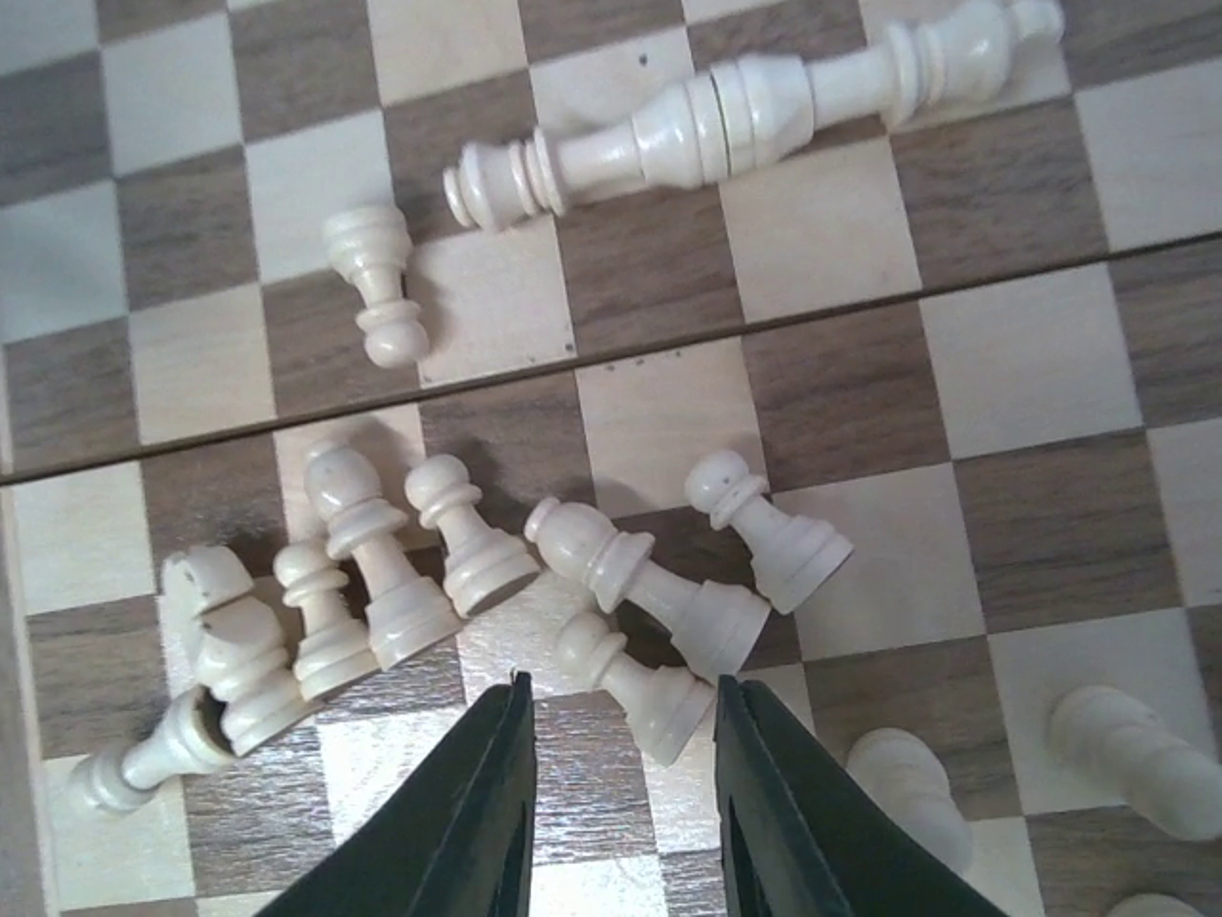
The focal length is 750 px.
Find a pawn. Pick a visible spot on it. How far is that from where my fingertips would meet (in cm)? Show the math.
Where the fingertips would meet: pixel (625, 720), depth: about 9.6 cm
Pawn: pixel (799, 553), depth: about 11.6 cm
Ahead = object depth - fingertip depth = 11.6 - 9.6 = 2.0 cm
Right of the fingertips: about 2.8 cm
Down from the fingertips: about -1.9 cm
Distance = sqrt(ahead^2 + right^2 + down^2) = sqrt(2.0^2 + 2.8^2 + (-1.9)^2) = 3.9 cm
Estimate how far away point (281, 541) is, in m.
0.145
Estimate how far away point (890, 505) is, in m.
0.127
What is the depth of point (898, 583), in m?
0.126
